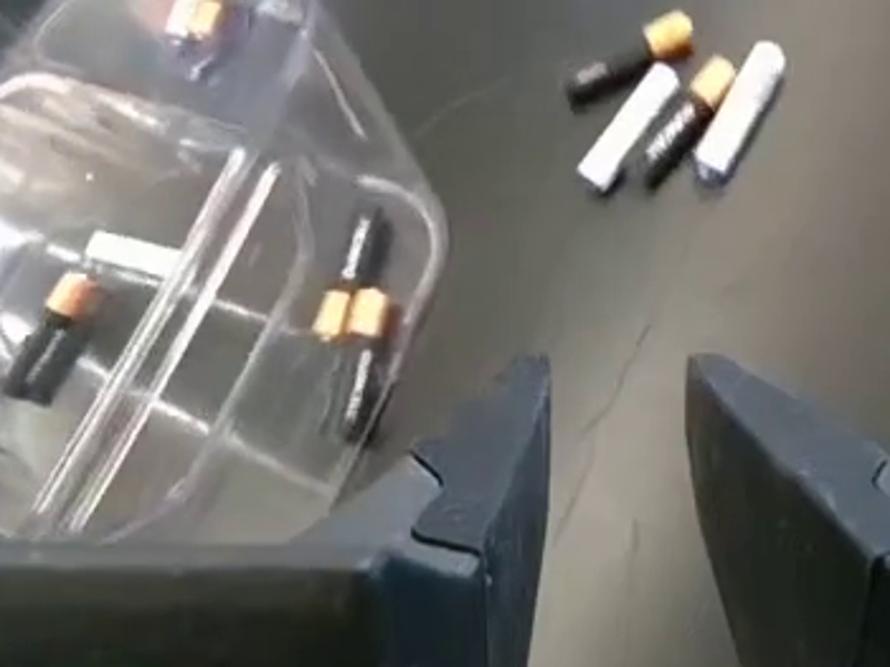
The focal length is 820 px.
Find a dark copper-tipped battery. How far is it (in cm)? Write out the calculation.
Pixel: (609, 74)
Opposite edges: (567, 93), (691, 25)
Apparent size = sqrt((691 - 567)**2 + (93 - 25)**2) = 141 px
Physical size ~ 4.5 cm
Depth = focal length * physical size / apparent size = 820 * 4.5 / 141 = 26.2 cm
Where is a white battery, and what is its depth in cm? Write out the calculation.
Pixel: (749, 100)
Opposite edges: (702, 181), (778, 47)
Apparent size = sqrt((778 - 702)**2 + (181 - 47)**2) = 154 px
Physical size ~ 4.8 cm
Depth = focal length * physical size / apparent size = 820 * 4.8 / 154 = 25.6 cm
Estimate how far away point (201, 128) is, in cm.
30.8
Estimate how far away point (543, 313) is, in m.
0.243
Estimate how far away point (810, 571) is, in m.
0.066
